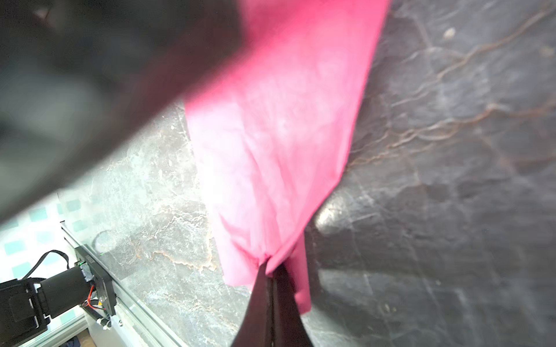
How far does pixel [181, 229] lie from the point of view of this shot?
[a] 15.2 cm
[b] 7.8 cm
a
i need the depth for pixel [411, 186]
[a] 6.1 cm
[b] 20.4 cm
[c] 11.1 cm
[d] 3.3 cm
a
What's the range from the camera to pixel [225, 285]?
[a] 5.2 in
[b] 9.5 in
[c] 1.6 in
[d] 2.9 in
a
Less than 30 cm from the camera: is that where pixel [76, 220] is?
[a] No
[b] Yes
a
